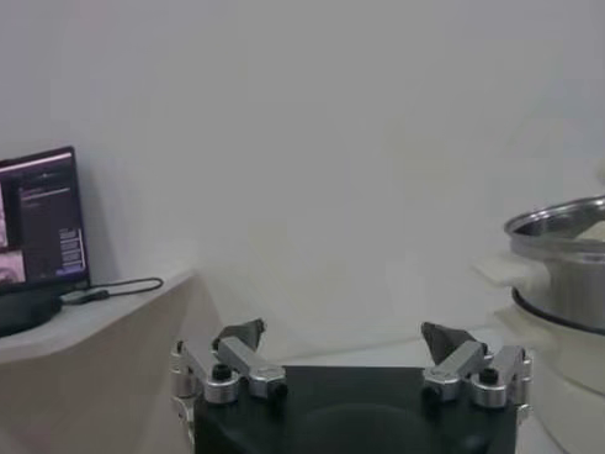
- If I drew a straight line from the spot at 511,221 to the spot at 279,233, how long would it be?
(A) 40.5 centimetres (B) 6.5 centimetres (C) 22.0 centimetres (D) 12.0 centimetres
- (A)
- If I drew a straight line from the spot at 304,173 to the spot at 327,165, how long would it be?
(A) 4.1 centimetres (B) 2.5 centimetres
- (A)
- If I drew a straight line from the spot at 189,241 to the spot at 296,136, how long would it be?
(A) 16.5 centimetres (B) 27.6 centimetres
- (B)
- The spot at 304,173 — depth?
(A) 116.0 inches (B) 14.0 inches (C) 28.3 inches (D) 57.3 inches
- (C)
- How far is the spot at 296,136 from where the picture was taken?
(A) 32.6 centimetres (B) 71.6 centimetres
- (B)
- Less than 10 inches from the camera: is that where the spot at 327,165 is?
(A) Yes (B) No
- (B)
